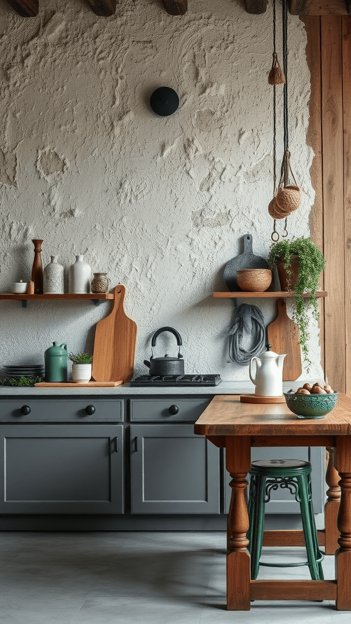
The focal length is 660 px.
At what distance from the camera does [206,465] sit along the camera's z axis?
410 centimetres

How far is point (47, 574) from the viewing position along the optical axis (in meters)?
3.41

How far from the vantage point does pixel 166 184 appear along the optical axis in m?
4.79

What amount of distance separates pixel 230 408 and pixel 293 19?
300cm

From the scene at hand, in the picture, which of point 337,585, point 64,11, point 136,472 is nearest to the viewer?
point 337,585

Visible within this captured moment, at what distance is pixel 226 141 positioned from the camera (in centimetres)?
475

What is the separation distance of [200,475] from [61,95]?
9.53 ft

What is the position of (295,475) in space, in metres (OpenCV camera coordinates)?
(0.57, 0.77, 3.10)

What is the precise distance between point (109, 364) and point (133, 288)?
22.7 inches

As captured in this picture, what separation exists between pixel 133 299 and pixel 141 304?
0.07 metres

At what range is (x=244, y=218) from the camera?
15.5 feet

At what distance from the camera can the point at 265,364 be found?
138 inches

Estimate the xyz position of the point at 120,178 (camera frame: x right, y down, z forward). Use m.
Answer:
(-0.40, -0.98, 4.81)

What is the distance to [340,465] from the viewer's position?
286 centimetres

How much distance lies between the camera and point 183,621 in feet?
9.14

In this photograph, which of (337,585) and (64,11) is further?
(64,11)

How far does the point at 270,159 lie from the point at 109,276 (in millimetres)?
1435

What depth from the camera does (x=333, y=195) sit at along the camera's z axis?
15.4 ft

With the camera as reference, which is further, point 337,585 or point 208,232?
point 208,232

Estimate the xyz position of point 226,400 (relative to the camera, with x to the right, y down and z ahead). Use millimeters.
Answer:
(293, 507, 3781)

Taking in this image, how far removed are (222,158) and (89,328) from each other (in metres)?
1.57

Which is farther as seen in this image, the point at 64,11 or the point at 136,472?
the point at 64,11

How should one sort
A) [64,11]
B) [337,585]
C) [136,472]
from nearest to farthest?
[337,585] < [136,472] < [64,11]
